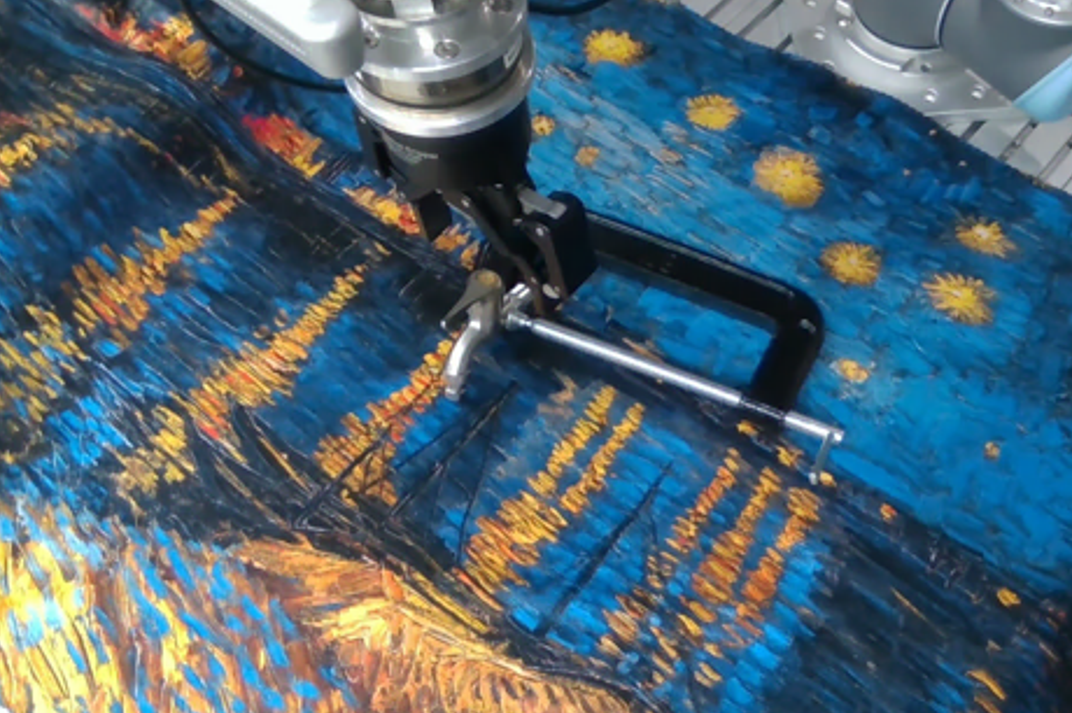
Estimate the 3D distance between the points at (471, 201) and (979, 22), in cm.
52.5
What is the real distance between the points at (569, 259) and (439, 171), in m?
0.083
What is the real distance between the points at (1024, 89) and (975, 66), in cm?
5.5
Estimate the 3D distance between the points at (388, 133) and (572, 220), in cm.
9.8
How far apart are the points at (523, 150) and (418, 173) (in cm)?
5.2
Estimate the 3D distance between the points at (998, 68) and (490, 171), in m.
0.537
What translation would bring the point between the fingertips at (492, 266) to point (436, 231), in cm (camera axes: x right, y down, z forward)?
-3.6, -2.2, 0.9
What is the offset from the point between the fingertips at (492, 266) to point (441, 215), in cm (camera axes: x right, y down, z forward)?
-3.2, -3.1, 0.3
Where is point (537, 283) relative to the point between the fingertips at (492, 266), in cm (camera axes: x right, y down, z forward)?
3.5, 1.4, -5.8
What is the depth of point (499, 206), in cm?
55.1
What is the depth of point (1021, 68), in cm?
87.8
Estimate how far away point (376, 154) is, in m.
0.603
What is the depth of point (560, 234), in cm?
54.2
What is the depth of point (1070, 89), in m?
0.859
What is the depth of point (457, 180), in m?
0.520
